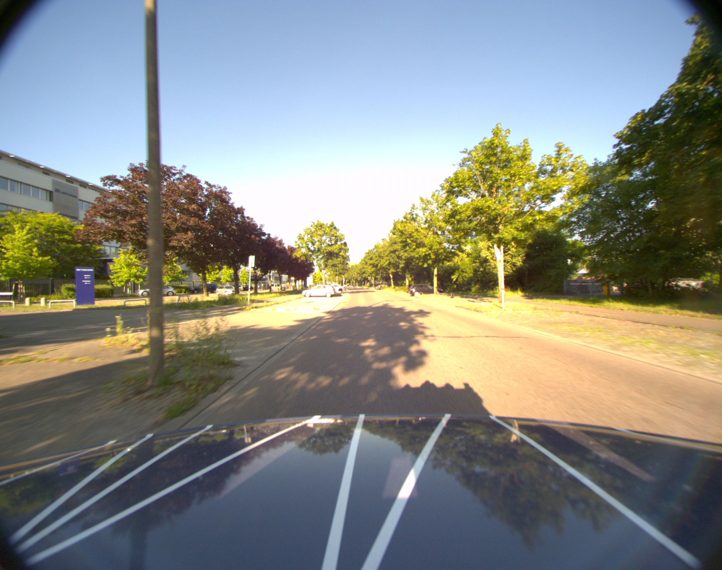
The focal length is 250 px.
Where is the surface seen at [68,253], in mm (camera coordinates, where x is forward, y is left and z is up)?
(34132, 39607, 4658)

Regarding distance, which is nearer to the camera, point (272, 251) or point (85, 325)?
point (85, 325)

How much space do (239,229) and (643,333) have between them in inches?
1315

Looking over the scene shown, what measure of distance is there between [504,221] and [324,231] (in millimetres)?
23046

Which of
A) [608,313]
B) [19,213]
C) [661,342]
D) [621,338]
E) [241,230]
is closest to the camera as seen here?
[661,342]

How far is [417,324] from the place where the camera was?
33.8 ft

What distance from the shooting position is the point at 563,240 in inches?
1033

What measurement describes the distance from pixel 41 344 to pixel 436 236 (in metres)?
25.6

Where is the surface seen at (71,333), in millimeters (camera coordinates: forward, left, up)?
(8349, 9587, -1484)

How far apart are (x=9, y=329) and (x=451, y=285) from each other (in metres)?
41.1

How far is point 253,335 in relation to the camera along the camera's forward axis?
843cm

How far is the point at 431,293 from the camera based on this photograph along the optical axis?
30.5 metres

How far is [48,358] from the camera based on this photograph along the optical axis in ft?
18.5

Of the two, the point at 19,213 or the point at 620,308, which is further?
the point at 19,213

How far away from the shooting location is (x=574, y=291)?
2365cm

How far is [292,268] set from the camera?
2102 inches

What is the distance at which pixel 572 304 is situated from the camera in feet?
50.6

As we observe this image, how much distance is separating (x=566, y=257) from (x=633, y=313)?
22.2m

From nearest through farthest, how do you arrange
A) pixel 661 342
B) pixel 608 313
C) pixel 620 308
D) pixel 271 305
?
1. pixel 661 342
2. pixel 608 313
3. pixel 620 308
4. pixel 271 305

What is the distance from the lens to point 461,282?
1400 inches

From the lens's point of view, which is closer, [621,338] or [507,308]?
[621,338]

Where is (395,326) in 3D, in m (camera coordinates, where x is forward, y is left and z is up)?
(9.80, -1.28, -1.51)

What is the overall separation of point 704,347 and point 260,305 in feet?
65.6
